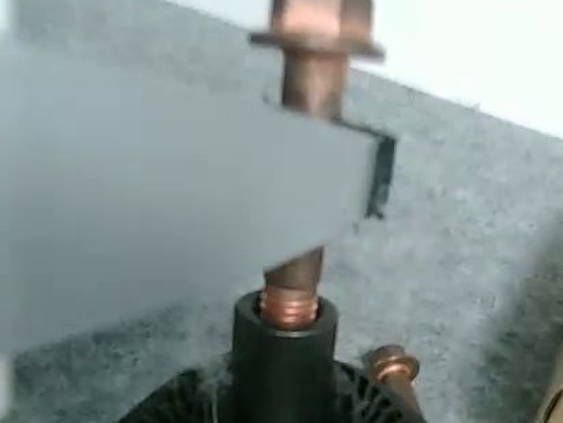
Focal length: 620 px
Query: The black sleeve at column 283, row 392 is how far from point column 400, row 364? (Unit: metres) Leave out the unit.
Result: 0.125
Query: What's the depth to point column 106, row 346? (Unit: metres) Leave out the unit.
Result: 0.228
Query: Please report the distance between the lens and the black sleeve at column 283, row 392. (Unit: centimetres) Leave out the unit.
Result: 10.4
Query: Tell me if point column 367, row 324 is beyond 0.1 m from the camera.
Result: Yep
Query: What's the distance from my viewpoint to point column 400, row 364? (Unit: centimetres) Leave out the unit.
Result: 21.9
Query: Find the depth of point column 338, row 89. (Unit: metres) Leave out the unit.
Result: 0.096
